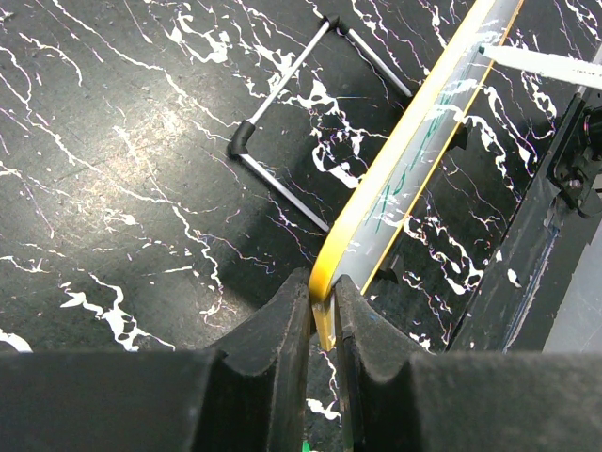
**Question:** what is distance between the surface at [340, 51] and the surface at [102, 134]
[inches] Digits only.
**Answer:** 7.8

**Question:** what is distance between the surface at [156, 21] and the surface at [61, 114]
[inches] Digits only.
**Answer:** 3.5

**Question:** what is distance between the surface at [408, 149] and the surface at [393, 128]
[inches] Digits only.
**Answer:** 9.0

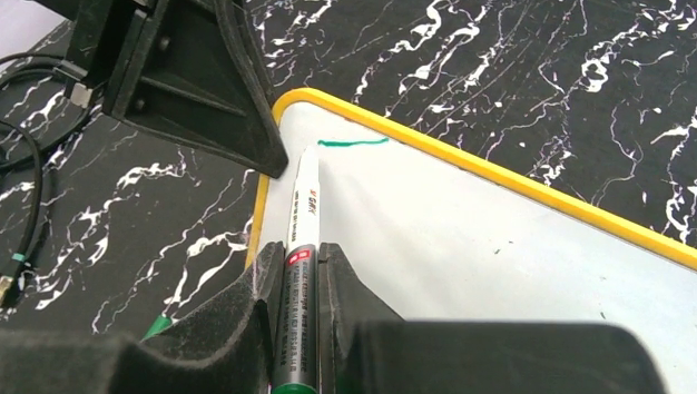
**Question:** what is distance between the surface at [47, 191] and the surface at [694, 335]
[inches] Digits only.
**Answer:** 19.3

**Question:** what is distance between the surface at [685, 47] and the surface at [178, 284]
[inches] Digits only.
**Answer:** 20.3

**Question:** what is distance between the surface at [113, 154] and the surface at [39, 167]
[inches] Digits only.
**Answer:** 2.6

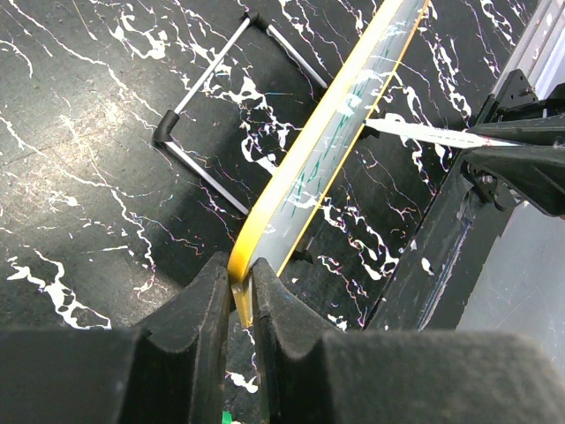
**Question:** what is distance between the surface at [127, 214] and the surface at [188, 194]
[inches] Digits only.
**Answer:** 2.0

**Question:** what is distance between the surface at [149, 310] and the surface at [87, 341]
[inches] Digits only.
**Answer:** 10.5

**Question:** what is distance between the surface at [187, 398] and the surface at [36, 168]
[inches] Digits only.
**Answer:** 9.7

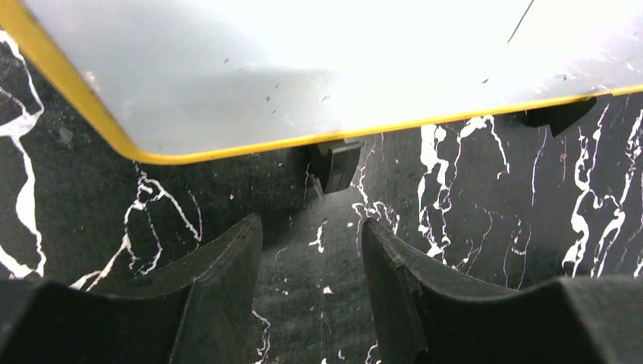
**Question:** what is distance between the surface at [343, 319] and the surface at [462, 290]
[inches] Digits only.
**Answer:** 6.0

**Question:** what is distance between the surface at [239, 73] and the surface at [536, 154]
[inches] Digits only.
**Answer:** 8.4

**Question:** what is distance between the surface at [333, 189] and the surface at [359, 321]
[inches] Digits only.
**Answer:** 4.2

